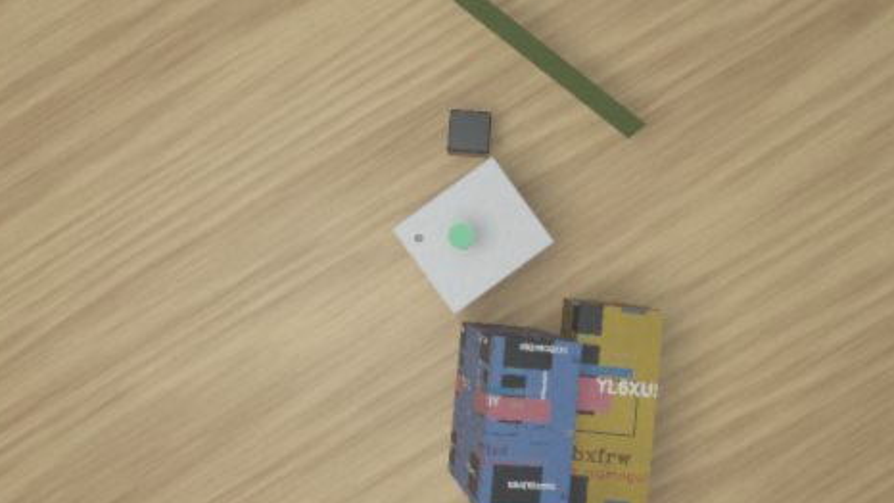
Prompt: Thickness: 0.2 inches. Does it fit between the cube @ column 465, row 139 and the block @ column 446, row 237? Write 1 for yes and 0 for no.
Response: 1

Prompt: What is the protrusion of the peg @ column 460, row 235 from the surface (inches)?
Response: 1.1 inches

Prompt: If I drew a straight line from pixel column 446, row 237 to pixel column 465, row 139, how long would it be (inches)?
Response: 2.9 inches

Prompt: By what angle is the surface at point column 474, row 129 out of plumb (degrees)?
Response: 90°

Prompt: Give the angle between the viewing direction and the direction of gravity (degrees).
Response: 2°

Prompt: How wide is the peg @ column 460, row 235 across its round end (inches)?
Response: 0.5 inches

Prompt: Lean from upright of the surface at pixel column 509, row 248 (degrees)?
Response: 90°

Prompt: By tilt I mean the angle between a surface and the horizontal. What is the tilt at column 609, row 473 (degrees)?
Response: 0°

